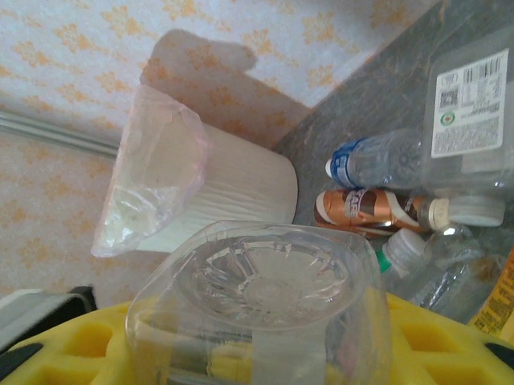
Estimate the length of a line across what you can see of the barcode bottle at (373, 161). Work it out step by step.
True size ≈ 5.6 cm
Edges: (372, 187), (374, 136)
Apparent size = √((374 - 372)² + (187 - 136)²) = 51 px
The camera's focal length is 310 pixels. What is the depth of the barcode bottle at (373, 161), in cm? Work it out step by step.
Depth = focal length · true size / apparent size = 310 · 5.6 / 51 = 34.0 cm
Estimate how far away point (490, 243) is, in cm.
28.0
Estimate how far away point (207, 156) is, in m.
0.487
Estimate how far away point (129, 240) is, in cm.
44.3
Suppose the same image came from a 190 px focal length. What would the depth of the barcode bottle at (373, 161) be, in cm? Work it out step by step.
Depth = focal length · true size / apparent size = 190 · 5.6 / 51 = 20.9 cm
